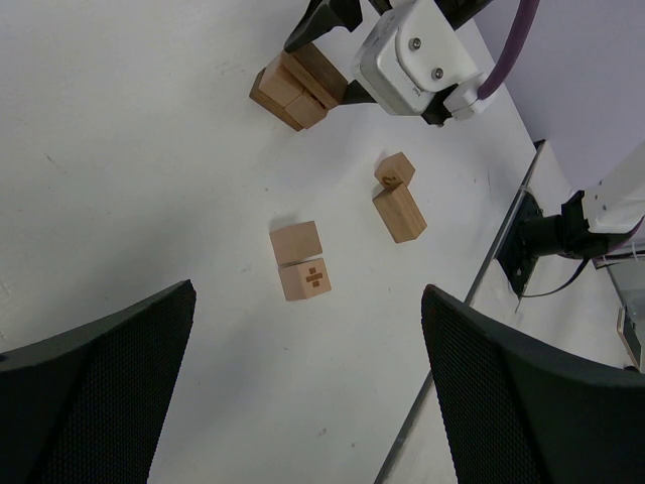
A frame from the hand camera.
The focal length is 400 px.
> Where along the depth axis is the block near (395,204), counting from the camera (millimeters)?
Its depth is about 431 millimeters.
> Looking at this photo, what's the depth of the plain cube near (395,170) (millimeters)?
About 438 millimeters from the camera.
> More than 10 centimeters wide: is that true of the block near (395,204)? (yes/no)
no
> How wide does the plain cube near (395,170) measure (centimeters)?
Maybe 4.0 centimeters.
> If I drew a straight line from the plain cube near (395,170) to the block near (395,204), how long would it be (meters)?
Close to 0.039 meters.
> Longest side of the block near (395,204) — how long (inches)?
Probably 2.5 inches.
